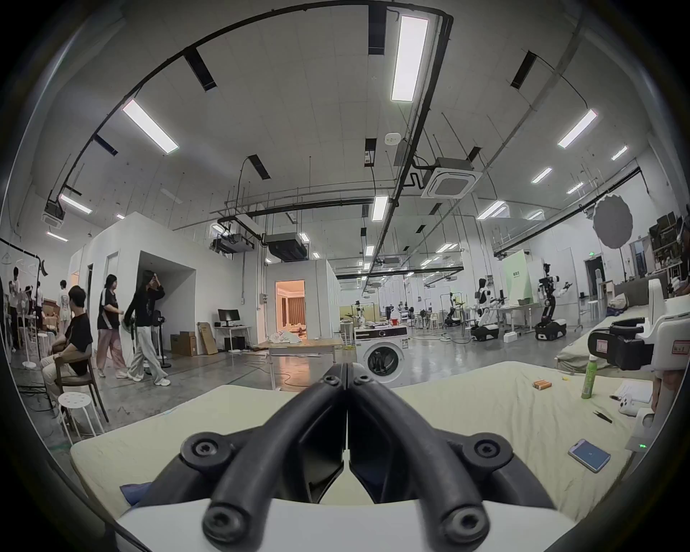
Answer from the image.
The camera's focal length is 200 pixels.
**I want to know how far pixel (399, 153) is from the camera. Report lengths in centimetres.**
about 508.8 centimetres

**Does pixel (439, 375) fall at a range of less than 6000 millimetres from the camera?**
yep

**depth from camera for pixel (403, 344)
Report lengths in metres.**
about 2.154 metres

